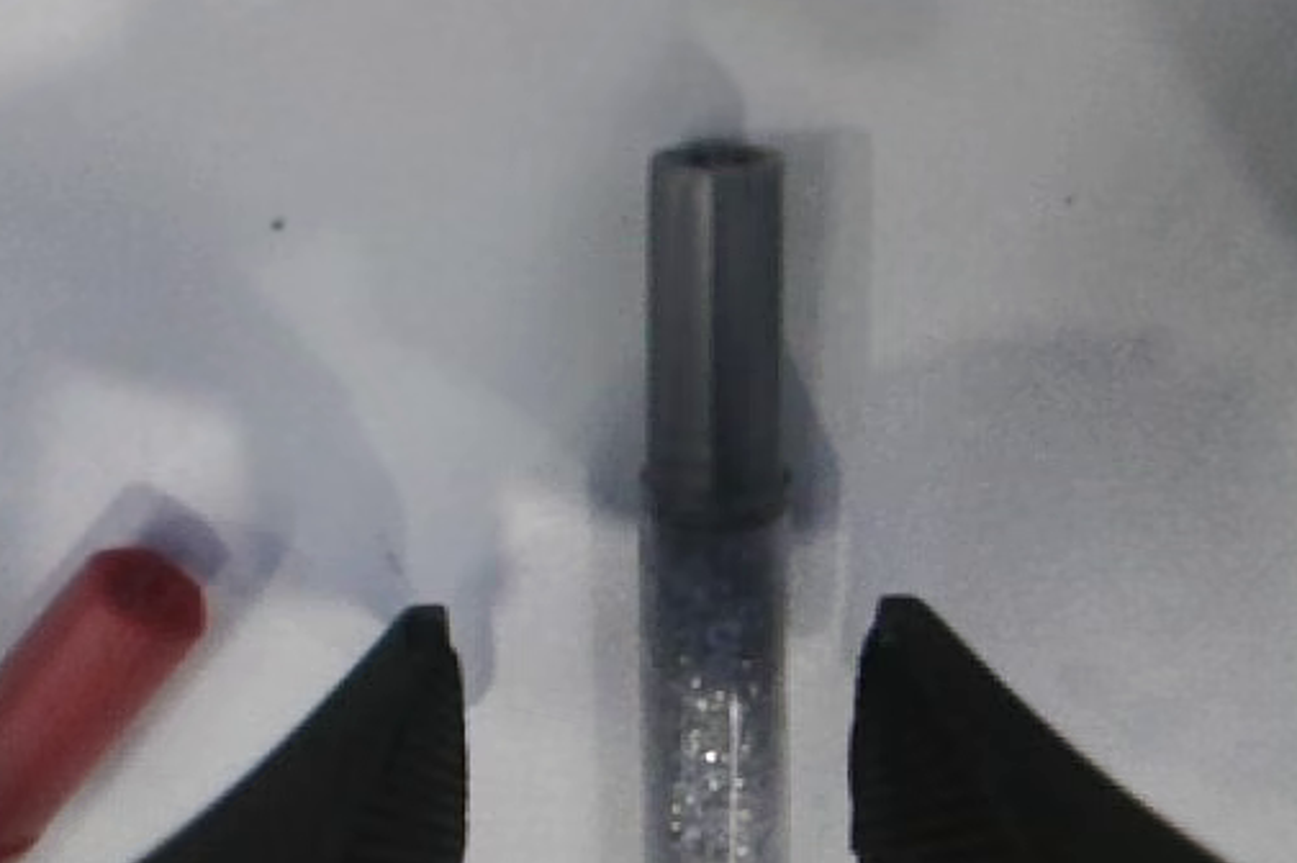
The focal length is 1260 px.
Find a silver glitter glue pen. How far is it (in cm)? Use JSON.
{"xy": [715, 535], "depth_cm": 11.2}
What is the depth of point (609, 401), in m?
0.119
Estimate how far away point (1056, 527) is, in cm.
12.6
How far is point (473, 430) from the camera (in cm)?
12.0
